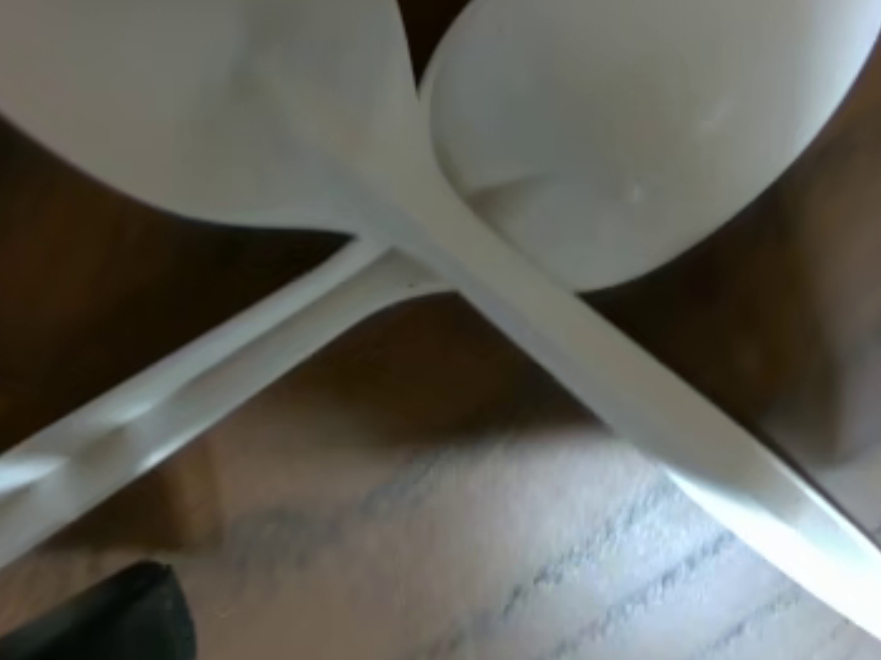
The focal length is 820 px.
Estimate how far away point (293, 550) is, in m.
0.109
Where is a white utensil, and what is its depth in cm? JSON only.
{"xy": [796, 505], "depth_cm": 11.4}
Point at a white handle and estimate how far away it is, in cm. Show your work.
Location: (46, 482)
Endpoints: (52, 427), (98, 501)
Apparent span = √((98 − 52)² + (501 − 427)²) = 87 px
Real span ≈ 1.1 cm
Depth = focal length × real span / apparent span = 820 × 1.1 / 87 = 10.4 cm
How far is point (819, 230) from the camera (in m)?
0.102
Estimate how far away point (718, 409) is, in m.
0.109
